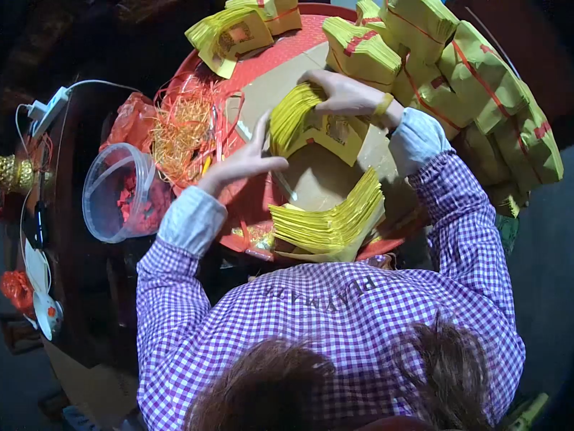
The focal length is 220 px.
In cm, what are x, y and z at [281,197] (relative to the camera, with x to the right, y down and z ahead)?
(-1.1, -3.6, 44.8)

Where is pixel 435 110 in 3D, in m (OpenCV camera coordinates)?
(0.311, -0.209, 0.340)

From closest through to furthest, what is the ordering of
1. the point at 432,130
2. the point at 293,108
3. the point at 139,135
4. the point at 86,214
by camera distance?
the point at 432,130 → the point at 293,108 → the point at 86,214 → the point at 139,135

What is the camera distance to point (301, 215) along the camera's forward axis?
0.315m

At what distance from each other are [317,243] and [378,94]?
230mm

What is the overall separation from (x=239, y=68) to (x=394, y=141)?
1.497 feet

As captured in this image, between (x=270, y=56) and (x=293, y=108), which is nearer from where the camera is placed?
(x=293, y=108)

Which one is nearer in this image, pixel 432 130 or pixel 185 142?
pixel 432 130

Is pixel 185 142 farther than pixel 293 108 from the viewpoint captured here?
Yes

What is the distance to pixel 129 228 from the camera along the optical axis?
360mm

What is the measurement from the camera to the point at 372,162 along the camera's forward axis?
42.4 centimetres

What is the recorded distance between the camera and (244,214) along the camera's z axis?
464 mm

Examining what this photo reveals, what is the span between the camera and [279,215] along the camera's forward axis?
0.317 m

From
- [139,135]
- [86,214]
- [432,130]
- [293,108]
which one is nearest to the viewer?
[432,130]

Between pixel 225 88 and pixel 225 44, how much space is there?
0.461 feet

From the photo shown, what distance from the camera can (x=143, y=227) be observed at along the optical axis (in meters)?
0.490

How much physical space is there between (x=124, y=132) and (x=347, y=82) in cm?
50.3

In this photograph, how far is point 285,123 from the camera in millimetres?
327

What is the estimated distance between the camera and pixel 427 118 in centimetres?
25.7

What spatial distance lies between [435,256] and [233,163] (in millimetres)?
359

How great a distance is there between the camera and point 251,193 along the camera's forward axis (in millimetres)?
462

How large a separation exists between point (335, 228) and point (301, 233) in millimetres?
49

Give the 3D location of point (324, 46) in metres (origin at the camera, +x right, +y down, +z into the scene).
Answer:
(0.115, -0.448, 0.461)
